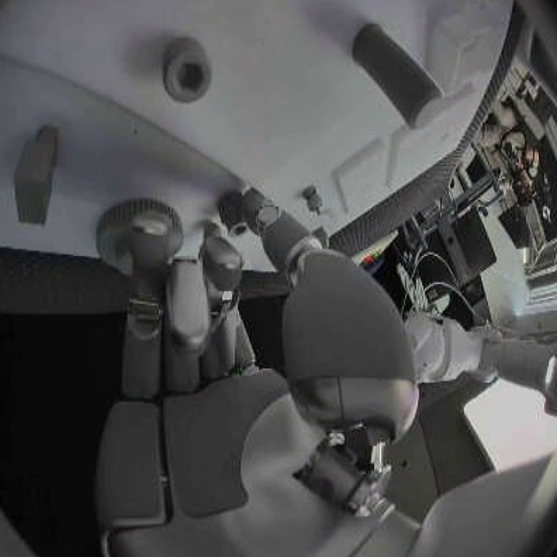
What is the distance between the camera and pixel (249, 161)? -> 92 mm
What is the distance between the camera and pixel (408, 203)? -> 390 mm
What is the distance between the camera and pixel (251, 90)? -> 57 mm
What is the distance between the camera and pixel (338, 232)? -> 335 mm
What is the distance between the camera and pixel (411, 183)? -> 278 mm
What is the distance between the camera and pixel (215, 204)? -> 124 mm
